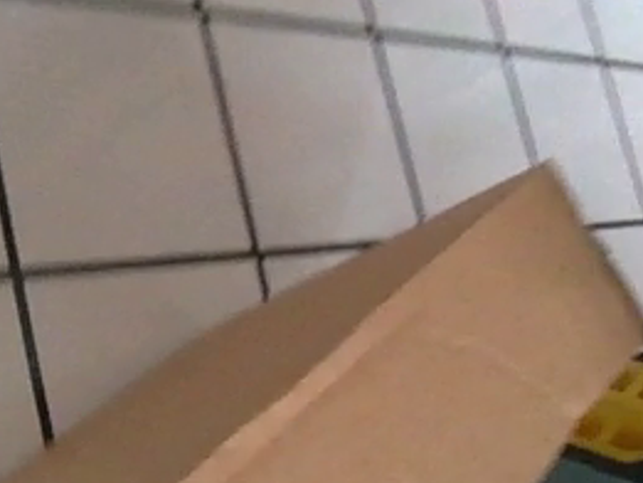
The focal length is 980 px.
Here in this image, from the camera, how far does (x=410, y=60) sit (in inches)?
18.49

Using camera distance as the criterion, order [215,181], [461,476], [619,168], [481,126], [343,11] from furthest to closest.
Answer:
[619,168] > [481,126] > [343,11] > [215,181] > [461,476]

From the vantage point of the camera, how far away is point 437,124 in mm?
471

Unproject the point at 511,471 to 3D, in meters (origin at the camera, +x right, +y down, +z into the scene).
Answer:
(0.038, 0.046, 0.194)

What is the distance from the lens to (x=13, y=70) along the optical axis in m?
0.324

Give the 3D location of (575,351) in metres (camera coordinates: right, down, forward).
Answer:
(0.056, 0.024, 0.217)

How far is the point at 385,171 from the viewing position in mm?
435

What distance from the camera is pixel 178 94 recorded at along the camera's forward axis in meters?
0.368

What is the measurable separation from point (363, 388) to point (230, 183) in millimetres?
203

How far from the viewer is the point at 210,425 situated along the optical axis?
0.182m

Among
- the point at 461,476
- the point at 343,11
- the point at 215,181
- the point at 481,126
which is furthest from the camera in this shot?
the point at 481,126

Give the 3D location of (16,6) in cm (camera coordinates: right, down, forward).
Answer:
(-10.4, -8.0, 33.2)

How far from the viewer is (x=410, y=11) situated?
481 millimetres

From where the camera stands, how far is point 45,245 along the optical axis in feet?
1.029

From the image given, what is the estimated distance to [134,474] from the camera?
18.0 centimetres

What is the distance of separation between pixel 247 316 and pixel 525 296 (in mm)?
134

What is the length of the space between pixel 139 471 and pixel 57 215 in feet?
0.515

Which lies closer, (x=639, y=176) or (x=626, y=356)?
(x=626, y=356)

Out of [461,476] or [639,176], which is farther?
[639,176]

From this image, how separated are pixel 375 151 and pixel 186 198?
10.9 centimetres

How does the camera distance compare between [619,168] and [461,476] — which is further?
[619,168]

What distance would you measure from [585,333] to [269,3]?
0.799ft

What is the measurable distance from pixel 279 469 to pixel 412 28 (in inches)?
13.72
